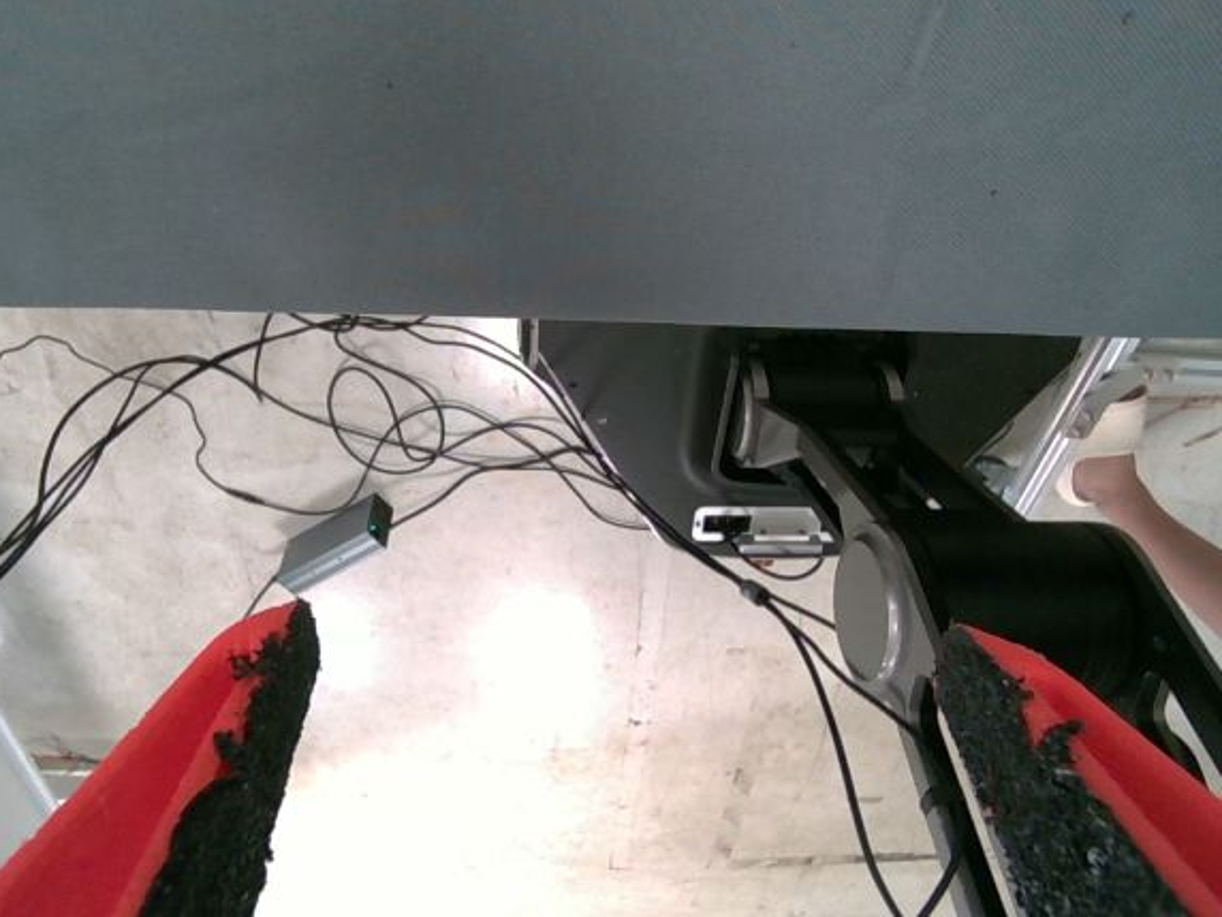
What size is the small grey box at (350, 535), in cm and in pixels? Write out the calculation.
True span ≈ 23.0 cm
Edge pixels: (278, 575), (392, 512)
Apparent span = √((392 - 278)² + (575 - 512)²) = 130 px
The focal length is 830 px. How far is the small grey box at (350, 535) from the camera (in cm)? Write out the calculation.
Distance = focal length × true span / apparent span = 830 × 23.0 / 130 = 146.8 cm
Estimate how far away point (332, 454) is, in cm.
138.8
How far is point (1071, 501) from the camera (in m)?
1.38
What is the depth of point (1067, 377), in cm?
119.8
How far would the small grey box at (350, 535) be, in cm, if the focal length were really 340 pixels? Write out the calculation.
Distance = focal length × true span / apparent span = 340 × 23.0 / 130 = 60.2 cm
